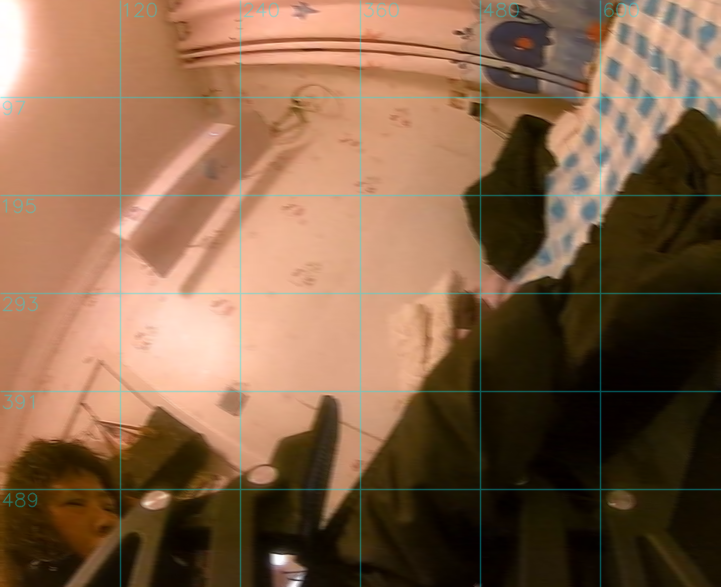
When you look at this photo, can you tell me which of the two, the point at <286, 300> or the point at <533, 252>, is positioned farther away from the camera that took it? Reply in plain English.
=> The point at <286, 300>, by depth.
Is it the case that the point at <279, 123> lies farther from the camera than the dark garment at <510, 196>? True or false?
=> True
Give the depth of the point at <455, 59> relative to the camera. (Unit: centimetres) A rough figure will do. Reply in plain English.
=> Somewhere near 109 centimetres.
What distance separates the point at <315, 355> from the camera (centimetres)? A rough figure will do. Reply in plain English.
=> About 118 centimetres.
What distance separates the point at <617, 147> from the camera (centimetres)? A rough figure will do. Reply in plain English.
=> That's 66 centimetres.
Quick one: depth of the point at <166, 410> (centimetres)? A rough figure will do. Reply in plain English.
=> I'd say 111 centimetres.
